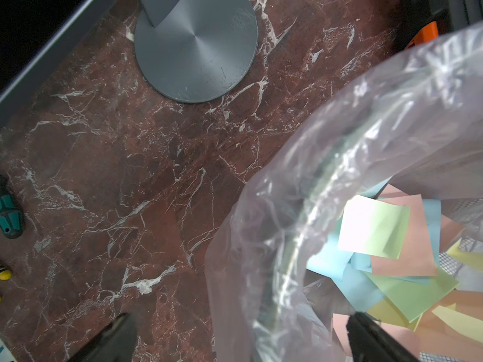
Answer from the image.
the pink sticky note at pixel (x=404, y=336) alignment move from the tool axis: right by 14.9 cm, then down by 10.9 cm
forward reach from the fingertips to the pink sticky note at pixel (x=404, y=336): 6.3 cm
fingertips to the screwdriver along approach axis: 22.7 cm
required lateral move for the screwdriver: left
